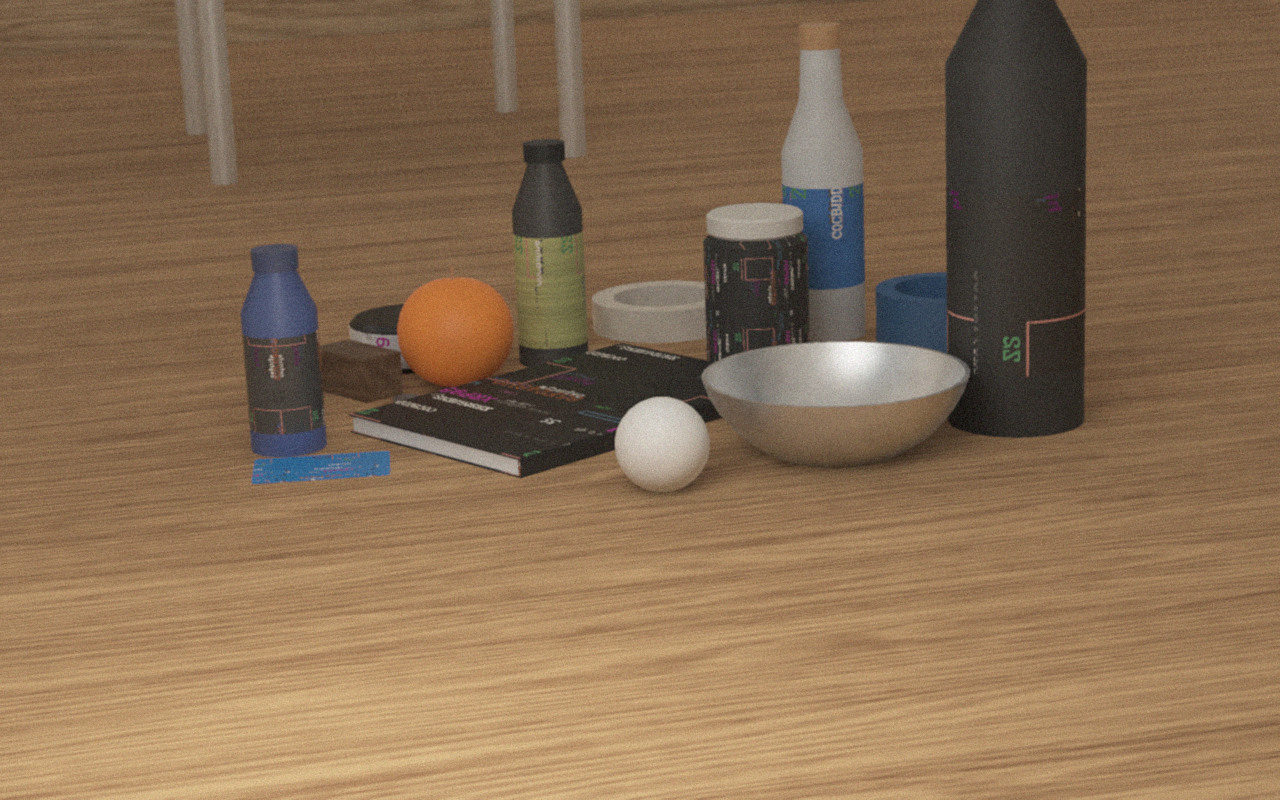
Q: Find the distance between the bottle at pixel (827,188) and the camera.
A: 1.81 m
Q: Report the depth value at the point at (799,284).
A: 1.75 m
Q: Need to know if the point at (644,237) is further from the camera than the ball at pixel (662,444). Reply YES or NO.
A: YES
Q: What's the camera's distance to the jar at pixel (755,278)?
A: 1.73 m
